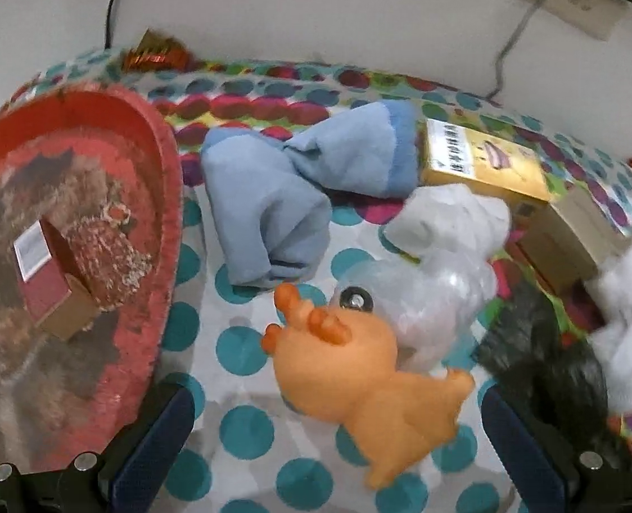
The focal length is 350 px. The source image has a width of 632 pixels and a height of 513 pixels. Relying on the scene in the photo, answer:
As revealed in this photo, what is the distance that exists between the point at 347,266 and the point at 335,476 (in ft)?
0.340

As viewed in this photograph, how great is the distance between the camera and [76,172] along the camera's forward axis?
0.200 meters

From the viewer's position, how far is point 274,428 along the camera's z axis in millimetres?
136

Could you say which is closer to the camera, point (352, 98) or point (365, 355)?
point (365, 355)

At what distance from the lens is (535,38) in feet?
0.679

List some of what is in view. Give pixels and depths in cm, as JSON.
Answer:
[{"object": "orange duck", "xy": [368, 384], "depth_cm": 10.6}]

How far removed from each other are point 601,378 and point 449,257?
0.313 feet

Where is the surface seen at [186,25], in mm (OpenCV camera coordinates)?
(-122, -215, 252)

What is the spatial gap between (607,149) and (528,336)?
291 mm

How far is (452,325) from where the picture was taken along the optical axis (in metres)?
0.128

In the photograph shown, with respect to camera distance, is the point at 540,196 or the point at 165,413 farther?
the point at 540,196

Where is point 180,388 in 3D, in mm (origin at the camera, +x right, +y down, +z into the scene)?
(-43, 40, 96)

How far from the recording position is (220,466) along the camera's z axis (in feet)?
0.413

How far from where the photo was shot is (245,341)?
0.155 m

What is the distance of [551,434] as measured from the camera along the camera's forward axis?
6.6 cm

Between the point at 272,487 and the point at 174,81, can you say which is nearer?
the point at 272,487

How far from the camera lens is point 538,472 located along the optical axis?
6.0 cm

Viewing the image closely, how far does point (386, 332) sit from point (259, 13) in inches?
10.96
